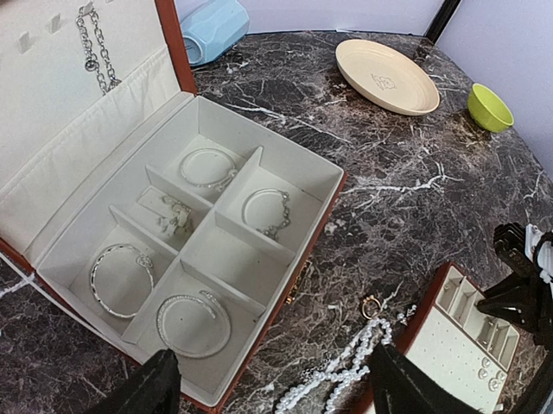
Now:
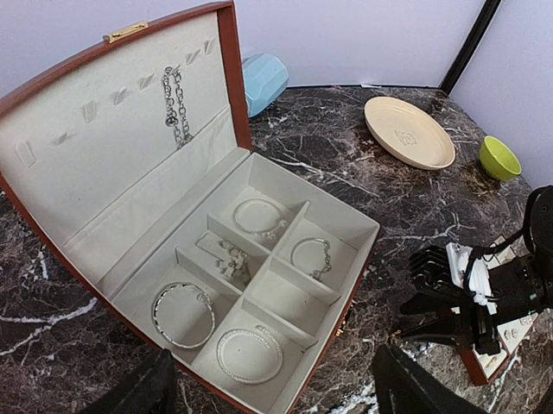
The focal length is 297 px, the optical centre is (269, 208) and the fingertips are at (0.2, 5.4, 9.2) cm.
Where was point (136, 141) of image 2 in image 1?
[51, 90]
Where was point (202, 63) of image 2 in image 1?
[126, 0]
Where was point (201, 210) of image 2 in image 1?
[134, 161]
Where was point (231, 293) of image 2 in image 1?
[170, 254]
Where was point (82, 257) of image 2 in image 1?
[3, 222]
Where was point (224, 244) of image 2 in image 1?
[166, 199]
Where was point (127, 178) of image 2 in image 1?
[45, 131]
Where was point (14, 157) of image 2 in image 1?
out of view
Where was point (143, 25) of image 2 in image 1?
out of view
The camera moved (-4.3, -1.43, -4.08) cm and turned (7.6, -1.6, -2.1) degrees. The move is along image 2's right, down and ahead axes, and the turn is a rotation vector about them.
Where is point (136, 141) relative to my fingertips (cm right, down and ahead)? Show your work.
In image 1: (51, 90)
Lens distortion: too large to triangulate
Depth ≈ 21.5 cm
Right of the camera ≈ -10.4 cm
Down from the camera ≈ -5.3 cm
Offset = (right, down, depth) − fingertips = (-10.4, -5.3, 21.5) − (0.2, 5.4, 9.2) = (-10.6, -10.7, 12.3) cm
Would the fingertips close on that exact spot? no
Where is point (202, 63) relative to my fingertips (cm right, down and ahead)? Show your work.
In image 1: (126, 0)
Lens distortion: too large to triangulate
Depth ≈ 24.4 cm
Right of the camera ≈ -6.1 cm
Down from the camera ≈ -13.2 cm
Offset = (right, down, depth) − fingertips = (-6.1, -13.2, 24.4) − (0.2, 5.4, 9.2) = (-6.3, -18.6, 15.2) cm
Would the fingertips close on that exact spot? no
